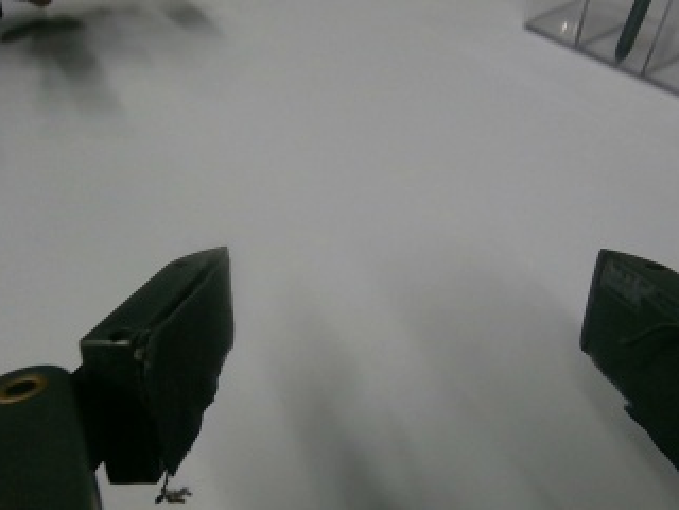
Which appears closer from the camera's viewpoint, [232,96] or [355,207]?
[355,207]

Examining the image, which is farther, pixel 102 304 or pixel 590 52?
pixel 590 52

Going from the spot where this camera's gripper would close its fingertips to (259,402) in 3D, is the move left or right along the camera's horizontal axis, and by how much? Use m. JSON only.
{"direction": "left", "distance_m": 0.039}

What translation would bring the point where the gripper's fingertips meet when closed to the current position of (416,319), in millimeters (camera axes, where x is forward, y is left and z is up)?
(41, -12, -13)

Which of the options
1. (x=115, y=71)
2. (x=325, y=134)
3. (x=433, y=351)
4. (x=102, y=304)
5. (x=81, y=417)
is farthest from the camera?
(x=115, y=71)

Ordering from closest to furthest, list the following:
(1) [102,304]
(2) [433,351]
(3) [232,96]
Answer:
1. (2) [433,351]
2. (1) [102,304]
3. (3) [232,96]

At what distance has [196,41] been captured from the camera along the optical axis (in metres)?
0.318

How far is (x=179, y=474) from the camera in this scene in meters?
0.132

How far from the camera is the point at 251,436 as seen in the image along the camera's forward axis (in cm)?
13.6

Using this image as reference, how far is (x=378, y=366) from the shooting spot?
5.67 inches

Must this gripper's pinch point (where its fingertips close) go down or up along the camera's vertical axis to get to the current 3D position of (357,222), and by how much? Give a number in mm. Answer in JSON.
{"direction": "up", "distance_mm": 22}

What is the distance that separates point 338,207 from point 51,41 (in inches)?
11.69

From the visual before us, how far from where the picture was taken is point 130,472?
69 millimetres

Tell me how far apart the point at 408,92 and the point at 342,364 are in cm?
15.8

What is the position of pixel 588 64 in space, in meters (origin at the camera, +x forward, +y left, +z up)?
(0.235, -0.131, 0.100)

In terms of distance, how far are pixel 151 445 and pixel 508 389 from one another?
0.333 ft

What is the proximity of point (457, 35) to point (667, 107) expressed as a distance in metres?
0.126

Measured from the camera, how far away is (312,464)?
12.8 cm

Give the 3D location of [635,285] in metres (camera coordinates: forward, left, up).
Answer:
(0.079, -0.052, -0.005)

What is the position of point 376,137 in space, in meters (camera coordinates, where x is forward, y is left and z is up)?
(0.220, -0.018, 0.056)

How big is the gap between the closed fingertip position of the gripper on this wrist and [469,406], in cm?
4.7

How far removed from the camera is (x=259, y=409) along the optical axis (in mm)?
141

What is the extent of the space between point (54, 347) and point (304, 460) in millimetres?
103

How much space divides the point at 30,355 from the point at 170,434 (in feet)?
0.421

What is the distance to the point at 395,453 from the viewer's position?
0.127 metres

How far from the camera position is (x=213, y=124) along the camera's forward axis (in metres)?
0.248

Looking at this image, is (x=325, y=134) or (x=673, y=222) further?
(x=325, y=134)
